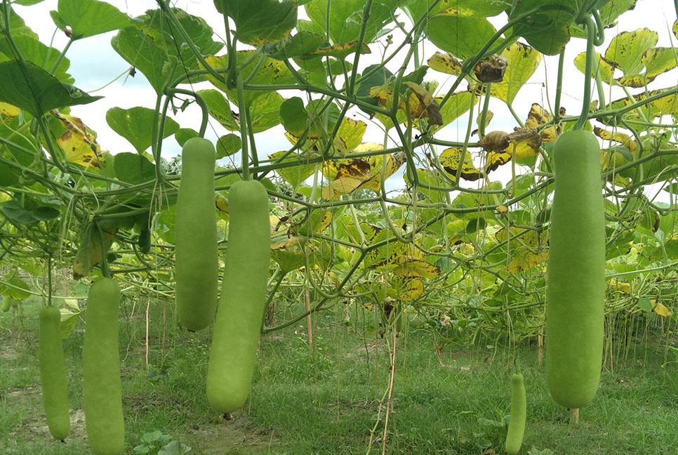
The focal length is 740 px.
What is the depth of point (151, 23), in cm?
124.9
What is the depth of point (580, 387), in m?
0.969
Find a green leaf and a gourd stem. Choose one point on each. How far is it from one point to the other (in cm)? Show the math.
Green leaf: at (261, 77), depth ~ 134.4 cm
Gourd stem: at (587, 72), depth ~ 102.1 cm
Difference across the image ~ 48.7 cm
Depth difference = 134.4 - 102.1 = 32.3 cm
Straight-line distance = sqrt(difference across the image**2 + depth difference**2) = sqrt(48.7**2 + 32.3**2) = 58.4 cm
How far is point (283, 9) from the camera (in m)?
1.062
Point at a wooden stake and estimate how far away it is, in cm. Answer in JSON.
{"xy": [308, 321], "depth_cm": 407.9}
